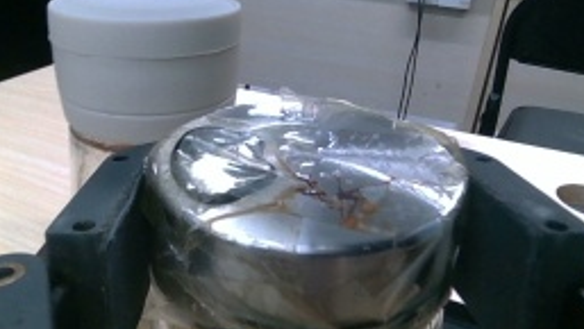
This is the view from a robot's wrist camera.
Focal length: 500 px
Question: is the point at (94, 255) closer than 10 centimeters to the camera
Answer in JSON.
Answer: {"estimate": true}

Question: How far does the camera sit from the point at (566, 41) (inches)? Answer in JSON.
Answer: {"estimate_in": 31.7}

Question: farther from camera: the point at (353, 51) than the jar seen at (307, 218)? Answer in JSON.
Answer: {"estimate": true}

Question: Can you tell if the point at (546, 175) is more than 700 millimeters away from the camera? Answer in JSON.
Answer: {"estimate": false}

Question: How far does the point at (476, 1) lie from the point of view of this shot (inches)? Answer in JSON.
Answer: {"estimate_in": 53.8}

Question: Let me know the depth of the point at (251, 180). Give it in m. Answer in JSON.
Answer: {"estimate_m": 0.079}

